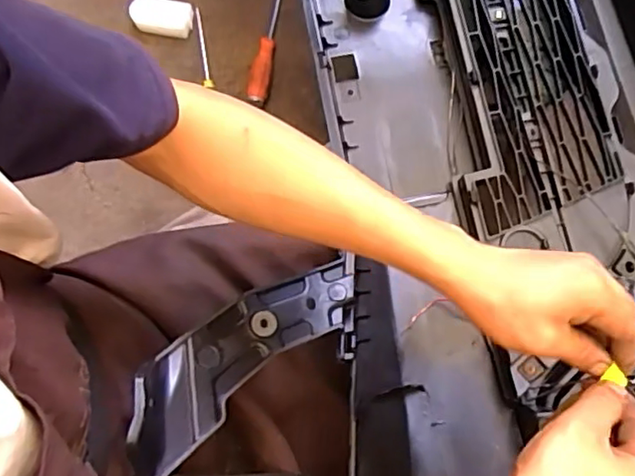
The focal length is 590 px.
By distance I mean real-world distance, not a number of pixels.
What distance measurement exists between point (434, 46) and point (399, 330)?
0.343m

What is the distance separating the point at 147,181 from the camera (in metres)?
0.958

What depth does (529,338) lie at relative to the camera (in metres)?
0.354

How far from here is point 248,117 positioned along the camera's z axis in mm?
392

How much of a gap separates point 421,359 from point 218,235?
0.234 meters

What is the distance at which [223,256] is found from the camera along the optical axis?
0.559 m

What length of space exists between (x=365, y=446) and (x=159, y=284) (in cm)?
23.1

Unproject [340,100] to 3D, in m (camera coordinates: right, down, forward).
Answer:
(0.027, -0.156, 0.677)

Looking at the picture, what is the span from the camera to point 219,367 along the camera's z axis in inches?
17.65

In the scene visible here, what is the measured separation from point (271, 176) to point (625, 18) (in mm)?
561

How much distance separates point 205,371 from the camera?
441 millimetres

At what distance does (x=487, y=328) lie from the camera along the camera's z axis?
366 millimetres

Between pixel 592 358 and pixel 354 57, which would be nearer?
pixel 592 358

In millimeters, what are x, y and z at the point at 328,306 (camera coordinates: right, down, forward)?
(10, 61, 517)

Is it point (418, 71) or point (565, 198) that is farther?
point (418, 71)

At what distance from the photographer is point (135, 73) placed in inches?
14.02

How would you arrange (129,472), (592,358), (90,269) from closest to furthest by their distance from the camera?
(592,358), (129,472), (90,269)

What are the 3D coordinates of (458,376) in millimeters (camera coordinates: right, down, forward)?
(142, 139, 580)

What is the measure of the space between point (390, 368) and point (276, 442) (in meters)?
0.127

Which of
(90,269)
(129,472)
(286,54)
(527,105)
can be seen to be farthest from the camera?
(286,54)

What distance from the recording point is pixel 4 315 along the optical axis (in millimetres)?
270

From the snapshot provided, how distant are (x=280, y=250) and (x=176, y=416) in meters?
0.205

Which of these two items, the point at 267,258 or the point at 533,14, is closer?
the point at 267,258
